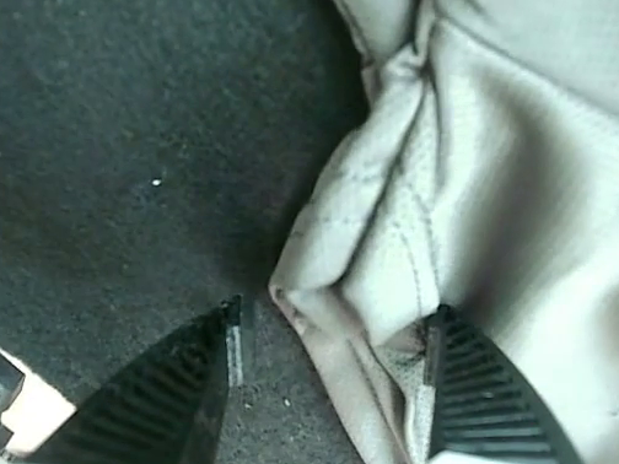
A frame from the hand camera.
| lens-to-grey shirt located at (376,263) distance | 111 mm |
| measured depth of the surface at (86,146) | 111 mm |
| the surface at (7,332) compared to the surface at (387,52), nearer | The surface at (387,52) |
